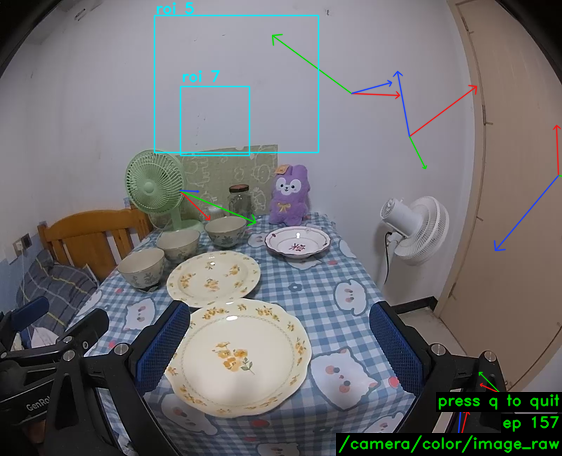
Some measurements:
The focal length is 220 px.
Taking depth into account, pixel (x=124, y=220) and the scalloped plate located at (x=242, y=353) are 82.7 cm apart.
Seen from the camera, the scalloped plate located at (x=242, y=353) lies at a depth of 29.2 cm.
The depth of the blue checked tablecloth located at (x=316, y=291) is 42.8 cm.
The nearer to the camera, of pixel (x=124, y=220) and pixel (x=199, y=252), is pixel (x=199, y=252).
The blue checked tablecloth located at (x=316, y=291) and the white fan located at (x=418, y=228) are 53.6 cm apart.
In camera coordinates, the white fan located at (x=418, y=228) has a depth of 68.8 cm.
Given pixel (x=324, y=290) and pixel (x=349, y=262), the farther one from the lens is pixel (x=349, y=262).
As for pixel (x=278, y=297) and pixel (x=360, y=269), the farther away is pixel (x=360, y=269).
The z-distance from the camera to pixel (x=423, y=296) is 117.4 cm.
